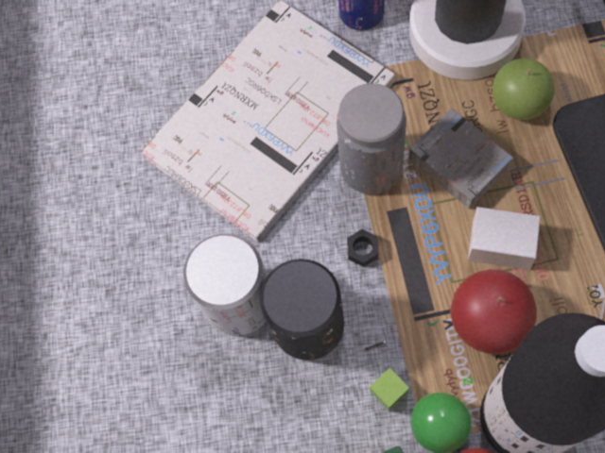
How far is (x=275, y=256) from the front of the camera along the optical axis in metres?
0.923

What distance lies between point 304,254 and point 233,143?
14.5cm

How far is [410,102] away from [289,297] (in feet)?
0.992

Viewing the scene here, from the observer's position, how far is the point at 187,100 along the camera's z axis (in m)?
0.976

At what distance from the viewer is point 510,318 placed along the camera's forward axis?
0.807m

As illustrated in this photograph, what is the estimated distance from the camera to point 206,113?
3.177 ft

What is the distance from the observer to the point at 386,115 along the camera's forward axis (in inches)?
32.46

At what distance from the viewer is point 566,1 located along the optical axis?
1004 millimetres

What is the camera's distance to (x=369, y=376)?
872mm

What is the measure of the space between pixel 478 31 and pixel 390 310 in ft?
1.027

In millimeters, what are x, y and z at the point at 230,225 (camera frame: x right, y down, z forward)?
(-77, -2, 939)

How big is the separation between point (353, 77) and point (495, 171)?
0.626ft

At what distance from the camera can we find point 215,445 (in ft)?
2.821

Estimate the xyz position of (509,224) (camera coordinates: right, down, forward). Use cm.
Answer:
(20.8, -0.2, 87.3)

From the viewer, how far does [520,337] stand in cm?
81.7

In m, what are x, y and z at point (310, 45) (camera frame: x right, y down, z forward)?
(0.009, -0.204, 0.989)

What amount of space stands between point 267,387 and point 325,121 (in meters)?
0.293
